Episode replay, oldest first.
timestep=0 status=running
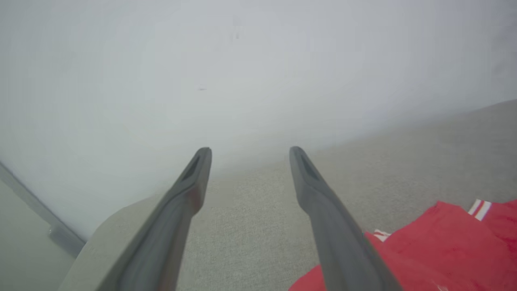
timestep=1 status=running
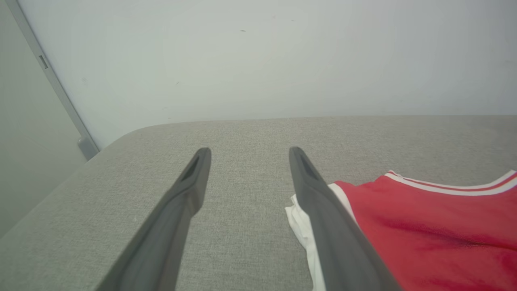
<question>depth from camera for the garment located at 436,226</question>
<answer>162 millimeters</answer>
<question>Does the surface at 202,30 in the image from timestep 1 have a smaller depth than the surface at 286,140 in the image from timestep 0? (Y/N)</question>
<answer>Y</answer>
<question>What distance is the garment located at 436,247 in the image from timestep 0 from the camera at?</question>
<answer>214 millimeters</answer>
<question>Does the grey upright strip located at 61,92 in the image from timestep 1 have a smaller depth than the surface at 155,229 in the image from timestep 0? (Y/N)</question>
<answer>N</answer>
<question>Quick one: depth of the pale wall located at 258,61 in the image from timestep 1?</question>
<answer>516 millimeters</answer>
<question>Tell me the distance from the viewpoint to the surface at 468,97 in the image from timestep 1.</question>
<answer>499 millimeters</answer>
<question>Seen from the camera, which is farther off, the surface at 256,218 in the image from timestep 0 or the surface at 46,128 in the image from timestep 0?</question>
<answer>the surface at 46,128 in the image from timestep 0</answer>
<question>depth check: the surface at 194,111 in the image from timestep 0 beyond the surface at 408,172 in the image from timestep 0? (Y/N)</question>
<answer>Y</answer>
